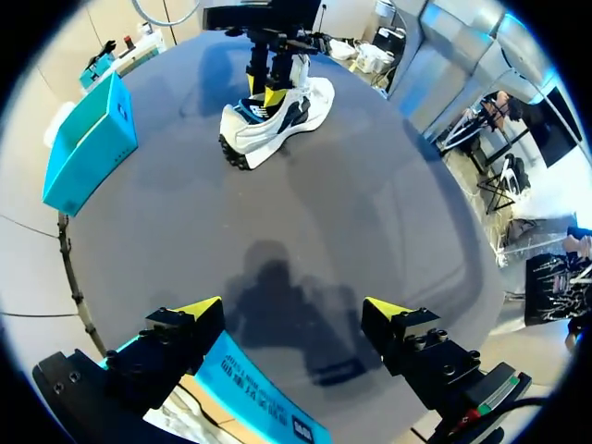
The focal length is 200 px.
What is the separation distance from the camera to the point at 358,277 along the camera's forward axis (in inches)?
12.34

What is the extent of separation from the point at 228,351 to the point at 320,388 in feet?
0.594

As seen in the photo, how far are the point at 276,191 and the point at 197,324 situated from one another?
28.8 centimetres

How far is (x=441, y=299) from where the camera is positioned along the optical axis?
1.033 ft

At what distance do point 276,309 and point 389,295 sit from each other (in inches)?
8.01

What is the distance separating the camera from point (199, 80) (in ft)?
1.328

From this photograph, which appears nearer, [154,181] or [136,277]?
[136,277]

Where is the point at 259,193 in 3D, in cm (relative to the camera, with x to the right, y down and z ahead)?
(-6.0, -5.7, 33.4)

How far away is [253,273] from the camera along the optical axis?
0.301 metres

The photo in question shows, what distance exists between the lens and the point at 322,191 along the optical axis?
1.129 ft

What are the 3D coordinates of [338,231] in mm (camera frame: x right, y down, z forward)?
(75, 9, 329)

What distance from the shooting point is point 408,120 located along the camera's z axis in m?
0.422

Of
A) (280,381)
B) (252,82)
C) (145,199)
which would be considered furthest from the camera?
(145,199)

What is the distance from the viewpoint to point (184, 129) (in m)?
0.358

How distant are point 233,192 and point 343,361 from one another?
357 mm

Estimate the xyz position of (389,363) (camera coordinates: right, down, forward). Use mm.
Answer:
(42, 60, 62)

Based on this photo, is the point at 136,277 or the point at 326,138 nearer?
the point at 136,277

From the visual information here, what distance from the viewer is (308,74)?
43.2 cm

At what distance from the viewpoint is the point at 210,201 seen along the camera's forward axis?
0.323 metres

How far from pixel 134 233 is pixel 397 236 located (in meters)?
0.517

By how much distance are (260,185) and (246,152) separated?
2.55 inches

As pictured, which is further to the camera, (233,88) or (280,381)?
(233,88)

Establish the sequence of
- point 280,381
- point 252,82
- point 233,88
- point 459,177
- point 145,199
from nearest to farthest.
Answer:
point 252,82 < point 280,381 < point 145,199 < point 233,88 < point 459,177
